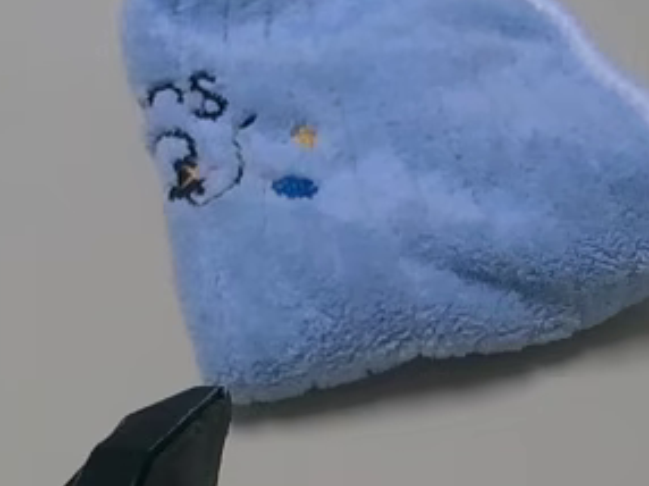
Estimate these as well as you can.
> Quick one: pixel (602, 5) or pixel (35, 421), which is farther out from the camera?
Pixel (602, 5)
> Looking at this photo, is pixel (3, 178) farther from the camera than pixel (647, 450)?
Yes
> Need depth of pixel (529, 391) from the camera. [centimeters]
18.9 cm
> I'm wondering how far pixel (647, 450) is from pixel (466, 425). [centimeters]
3.8 cm
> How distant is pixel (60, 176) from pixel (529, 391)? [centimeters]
13.2 cm
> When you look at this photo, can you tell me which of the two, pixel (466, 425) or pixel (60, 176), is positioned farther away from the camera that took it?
Pixel (60, 176)
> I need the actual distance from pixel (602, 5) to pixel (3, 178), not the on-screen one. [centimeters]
19.4 cm
